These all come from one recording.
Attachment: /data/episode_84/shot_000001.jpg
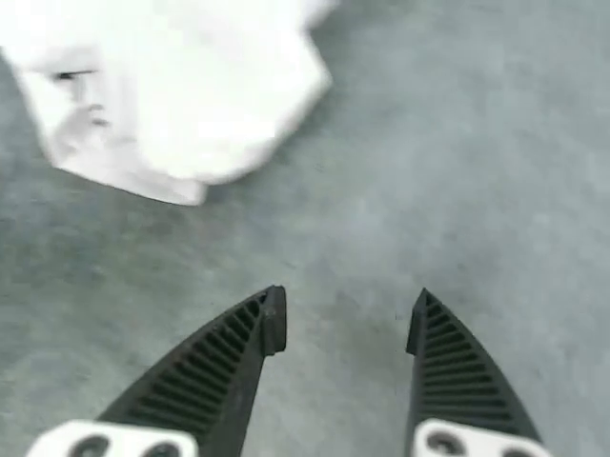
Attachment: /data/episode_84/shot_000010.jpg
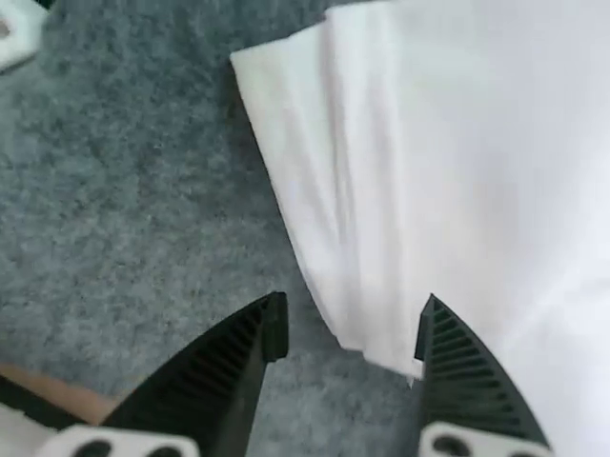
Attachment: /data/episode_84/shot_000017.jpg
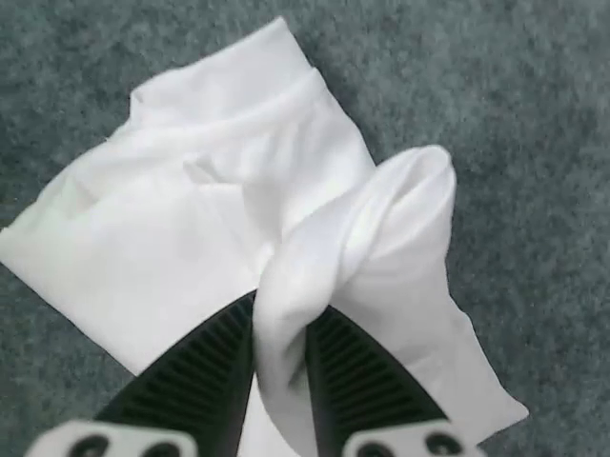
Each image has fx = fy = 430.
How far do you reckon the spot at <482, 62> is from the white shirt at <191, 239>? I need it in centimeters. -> 13 cm
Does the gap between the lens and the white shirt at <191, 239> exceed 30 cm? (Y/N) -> N
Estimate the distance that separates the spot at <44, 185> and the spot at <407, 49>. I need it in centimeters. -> 15 cm
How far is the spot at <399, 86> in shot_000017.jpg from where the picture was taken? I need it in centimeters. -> 17 cm
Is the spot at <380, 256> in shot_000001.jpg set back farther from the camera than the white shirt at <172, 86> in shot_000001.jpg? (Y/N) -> Y
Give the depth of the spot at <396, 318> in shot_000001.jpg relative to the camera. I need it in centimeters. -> 23 cm
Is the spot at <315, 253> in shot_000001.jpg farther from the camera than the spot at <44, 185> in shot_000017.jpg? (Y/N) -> Y
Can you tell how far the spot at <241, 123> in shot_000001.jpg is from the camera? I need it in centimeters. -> 16 cm
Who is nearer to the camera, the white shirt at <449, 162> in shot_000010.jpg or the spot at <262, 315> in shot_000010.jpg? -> the spot at <262, 315> in shot_000010.jpg
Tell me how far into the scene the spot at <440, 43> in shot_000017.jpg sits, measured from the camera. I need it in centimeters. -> 17 cm
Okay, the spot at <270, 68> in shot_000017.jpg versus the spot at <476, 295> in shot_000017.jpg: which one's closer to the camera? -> the spot at <270, 68> in shot_000017.jpg
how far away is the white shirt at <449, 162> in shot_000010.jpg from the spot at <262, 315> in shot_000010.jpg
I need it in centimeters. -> 8 cm
